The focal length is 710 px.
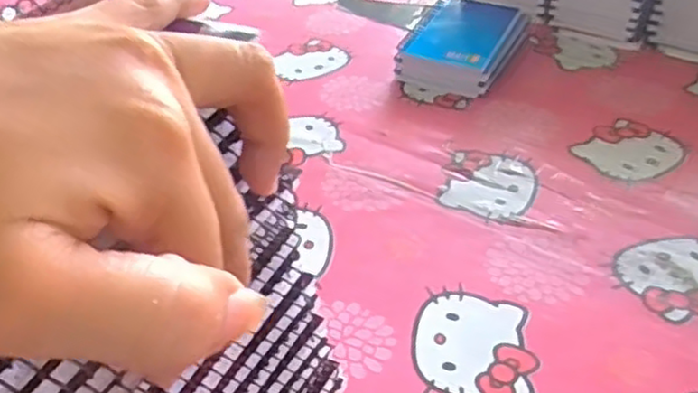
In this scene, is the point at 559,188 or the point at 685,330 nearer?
the point at 685,330

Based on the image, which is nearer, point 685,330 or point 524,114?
point 685,330

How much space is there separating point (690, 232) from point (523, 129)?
0.542 ft

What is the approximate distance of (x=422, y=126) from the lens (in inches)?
24.84

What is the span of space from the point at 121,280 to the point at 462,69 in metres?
0.567

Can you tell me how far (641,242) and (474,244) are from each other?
0.115 meters

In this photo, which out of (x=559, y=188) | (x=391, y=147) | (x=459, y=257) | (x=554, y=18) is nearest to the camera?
(x=459, y=257)

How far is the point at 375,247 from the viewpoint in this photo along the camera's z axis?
508 millimetres

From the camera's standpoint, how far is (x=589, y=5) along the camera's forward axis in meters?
0.736

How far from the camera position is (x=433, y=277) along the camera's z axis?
484 mm

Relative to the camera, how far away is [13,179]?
123 mm

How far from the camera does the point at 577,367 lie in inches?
16.65

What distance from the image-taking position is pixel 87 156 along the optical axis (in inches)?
5.23

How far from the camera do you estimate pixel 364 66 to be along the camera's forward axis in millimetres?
715

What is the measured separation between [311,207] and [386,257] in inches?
3.14

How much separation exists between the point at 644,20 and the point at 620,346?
1.343ft

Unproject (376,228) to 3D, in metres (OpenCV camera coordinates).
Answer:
(0.021, 0.023, 0.525)

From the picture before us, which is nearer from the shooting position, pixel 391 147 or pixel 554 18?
pixel 391 147

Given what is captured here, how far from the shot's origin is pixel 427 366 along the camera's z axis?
42.8cm

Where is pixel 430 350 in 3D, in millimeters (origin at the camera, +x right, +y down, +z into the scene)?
(50, 94, 438)

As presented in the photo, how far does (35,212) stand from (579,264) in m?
0.420

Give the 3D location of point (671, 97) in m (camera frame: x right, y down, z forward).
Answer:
(0.293, -0.090, 0.650)

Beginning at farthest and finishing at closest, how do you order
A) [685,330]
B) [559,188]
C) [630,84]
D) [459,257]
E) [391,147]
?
[630,84]
[391,147]
[559,188]
[459,257]
[685,330]
